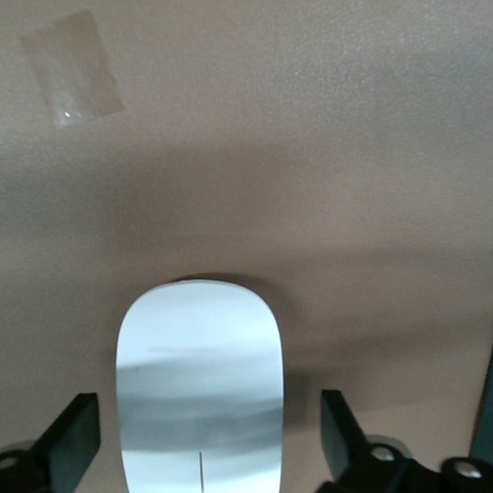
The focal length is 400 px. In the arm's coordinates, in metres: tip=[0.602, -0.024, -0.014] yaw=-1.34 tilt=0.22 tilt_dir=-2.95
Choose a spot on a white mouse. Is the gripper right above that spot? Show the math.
White mouse: at (200, 390)
Spot straight below the gripper: (211, 401)
Offset right in the image ≈ -0.002 m
Offset up in the image ≈ 0.019 m
Image right, in the arm's axes = (cos(yaw), sin(yaw)) = (cos(-1.34), sin(-1.34)) = (0.229, -0.973)
Image up, in the arm's axes = (-sin(yaw), cos(yaw)) = (0.973, 0.229)
Move = offset right * image right + offset up * image up = -0.002 * (0.229, -0.973) + 0.019 * (0.973, 0.229) = (0.018, 0.006) m
New position = tip + move = (0.602, -0.024) + (0.018, 0.006) = (0.620, -0.018) m
Distance to move = sqrt(0.018^2 + 0.006^2) = 0.019 m
Lined up (within 0.02 m)? 0.019 < 0.02, so yes
